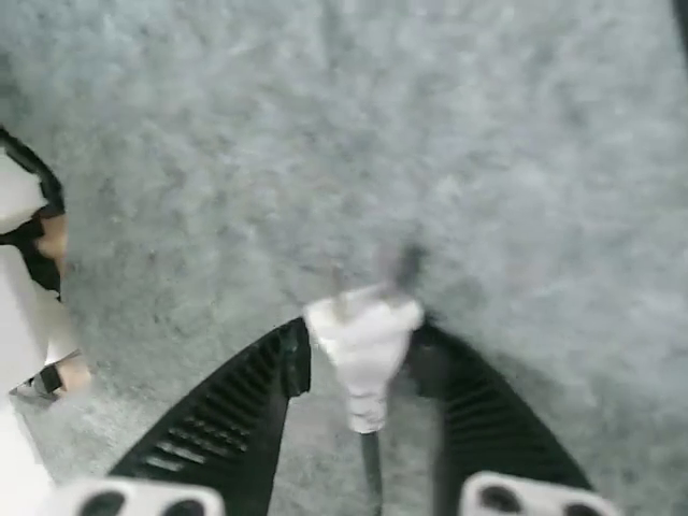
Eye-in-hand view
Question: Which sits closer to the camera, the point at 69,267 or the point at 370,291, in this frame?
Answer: The point at 370,291

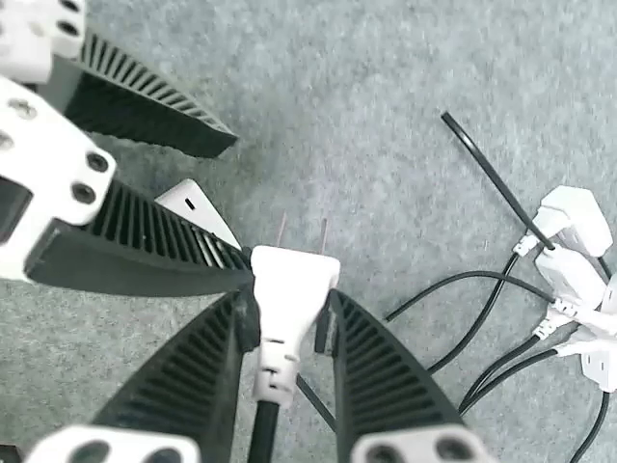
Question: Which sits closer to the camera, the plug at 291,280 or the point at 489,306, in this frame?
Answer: The plug at 291,280

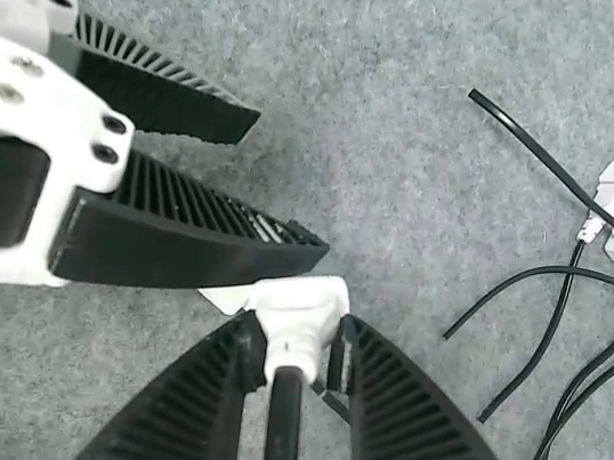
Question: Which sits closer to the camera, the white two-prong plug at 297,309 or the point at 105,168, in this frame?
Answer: The point at 105,168

